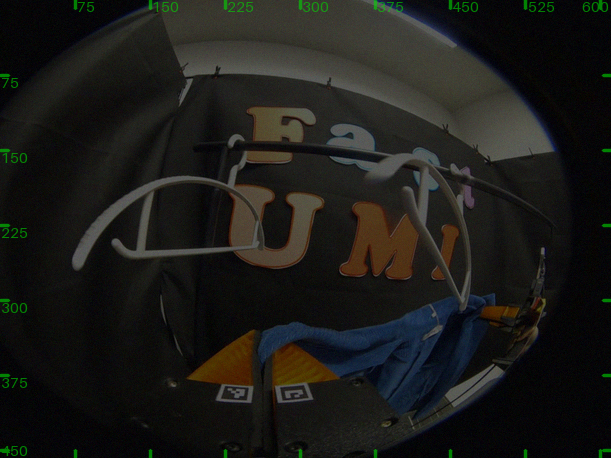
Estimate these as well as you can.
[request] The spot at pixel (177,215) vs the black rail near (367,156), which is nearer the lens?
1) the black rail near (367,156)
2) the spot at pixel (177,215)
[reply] 1
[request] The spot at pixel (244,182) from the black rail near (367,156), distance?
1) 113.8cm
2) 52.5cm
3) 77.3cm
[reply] 2
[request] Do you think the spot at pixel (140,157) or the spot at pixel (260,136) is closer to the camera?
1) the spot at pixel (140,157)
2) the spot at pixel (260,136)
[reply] 1
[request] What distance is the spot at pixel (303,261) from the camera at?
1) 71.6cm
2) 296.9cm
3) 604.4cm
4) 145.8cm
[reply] 1
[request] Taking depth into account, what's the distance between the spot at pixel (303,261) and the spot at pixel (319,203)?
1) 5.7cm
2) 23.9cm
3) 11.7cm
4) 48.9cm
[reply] 2
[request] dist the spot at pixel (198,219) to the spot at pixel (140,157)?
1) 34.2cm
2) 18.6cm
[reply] 1
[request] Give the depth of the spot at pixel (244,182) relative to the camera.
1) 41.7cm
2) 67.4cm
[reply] 2
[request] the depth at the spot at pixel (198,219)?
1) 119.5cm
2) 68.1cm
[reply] 2
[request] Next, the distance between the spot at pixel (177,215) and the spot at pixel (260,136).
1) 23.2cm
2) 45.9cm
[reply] 2
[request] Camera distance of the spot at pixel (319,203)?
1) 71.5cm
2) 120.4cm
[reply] 1
